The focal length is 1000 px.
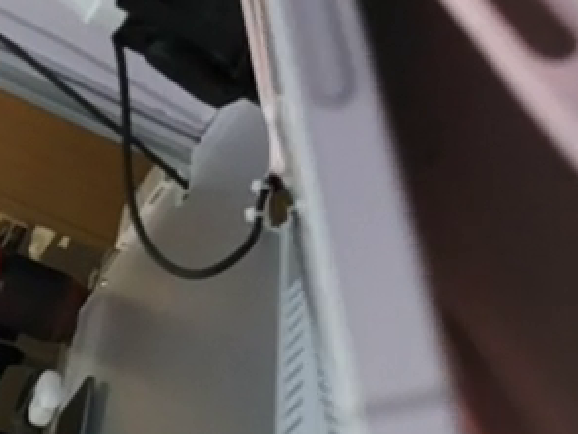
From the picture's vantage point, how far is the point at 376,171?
0.247ft

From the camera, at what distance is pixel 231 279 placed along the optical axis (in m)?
0.657

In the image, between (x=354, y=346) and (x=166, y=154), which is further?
(x=166, y=154)

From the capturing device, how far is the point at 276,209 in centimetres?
63.5

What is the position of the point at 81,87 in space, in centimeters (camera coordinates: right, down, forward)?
(-17.7, -10.9, 84.1)

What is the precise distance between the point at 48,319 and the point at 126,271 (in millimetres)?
156

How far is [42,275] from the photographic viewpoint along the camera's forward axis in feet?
3.371

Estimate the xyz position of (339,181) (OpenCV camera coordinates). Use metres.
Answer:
(0.004, -0.003, 0.075)

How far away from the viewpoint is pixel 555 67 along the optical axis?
7.4 cm

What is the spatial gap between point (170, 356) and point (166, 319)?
0.048 m

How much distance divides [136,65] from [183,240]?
6.22 inches

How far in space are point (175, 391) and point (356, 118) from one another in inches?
24.02

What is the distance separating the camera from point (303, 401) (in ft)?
1.605

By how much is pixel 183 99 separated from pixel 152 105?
0.092ft

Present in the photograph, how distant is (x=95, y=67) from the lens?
836 mm

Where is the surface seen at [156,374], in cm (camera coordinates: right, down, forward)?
(-9.6, 11.4, 72.4)

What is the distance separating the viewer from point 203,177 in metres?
0.817

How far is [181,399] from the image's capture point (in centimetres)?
65.5

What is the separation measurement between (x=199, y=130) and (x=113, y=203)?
867mm
